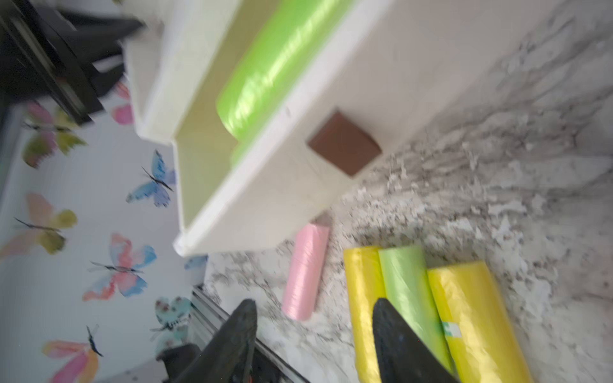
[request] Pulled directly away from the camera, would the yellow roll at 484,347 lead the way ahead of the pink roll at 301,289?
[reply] No
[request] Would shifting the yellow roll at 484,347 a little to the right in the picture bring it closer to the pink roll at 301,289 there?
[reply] No
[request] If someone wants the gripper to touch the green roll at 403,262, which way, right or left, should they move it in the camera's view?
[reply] Right
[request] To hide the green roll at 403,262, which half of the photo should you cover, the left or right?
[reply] Right
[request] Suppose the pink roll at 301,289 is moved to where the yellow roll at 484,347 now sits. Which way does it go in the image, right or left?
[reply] Right
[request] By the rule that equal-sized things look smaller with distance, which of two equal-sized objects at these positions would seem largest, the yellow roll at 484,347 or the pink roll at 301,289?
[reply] The yellow roll
